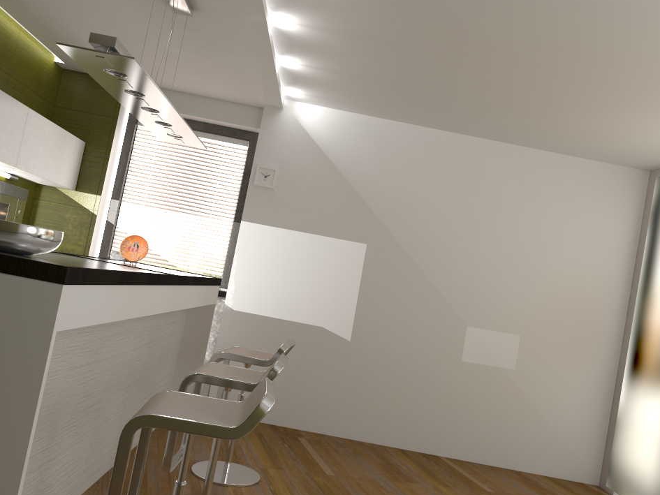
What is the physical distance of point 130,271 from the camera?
2.44m

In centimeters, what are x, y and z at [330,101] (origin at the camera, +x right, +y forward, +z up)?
(0, 520, 122)

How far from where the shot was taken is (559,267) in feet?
17.5

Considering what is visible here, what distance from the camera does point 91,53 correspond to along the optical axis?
2.58 meters

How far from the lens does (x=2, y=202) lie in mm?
4861

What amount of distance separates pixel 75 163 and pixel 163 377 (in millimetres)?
2121

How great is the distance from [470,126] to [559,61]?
1.58m

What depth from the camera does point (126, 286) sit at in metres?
2.43

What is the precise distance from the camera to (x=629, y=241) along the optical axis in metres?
5.37

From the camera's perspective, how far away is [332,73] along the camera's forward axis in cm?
451

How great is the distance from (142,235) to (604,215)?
4.09 metres

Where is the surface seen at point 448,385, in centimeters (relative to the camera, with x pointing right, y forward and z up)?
(101, 526, -117)

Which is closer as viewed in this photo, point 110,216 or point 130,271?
point 130,271

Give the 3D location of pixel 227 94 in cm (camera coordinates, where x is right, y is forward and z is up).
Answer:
(-87, 527, 130)

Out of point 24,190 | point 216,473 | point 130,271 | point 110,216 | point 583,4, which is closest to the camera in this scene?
point 130,271

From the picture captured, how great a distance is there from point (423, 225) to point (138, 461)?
358cm

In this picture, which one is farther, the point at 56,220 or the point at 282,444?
the point at 56,220

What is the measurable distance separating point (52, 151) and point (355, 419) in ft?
10.7

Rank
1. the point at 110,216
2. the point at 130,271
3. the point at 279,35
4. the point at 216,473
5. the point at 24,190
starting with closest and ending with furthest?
the point at 130,271 < the point at 216,473 < the point at 279,35 < the point at 24,190 < the point at 110,216

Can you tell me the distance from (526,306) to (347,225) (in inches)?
66.6

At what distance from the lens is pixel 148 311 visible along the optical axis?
2828mm

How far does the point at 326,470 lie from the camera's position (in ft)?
13.8

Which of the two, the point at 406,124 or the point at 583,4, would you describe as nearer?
the point at 583,4
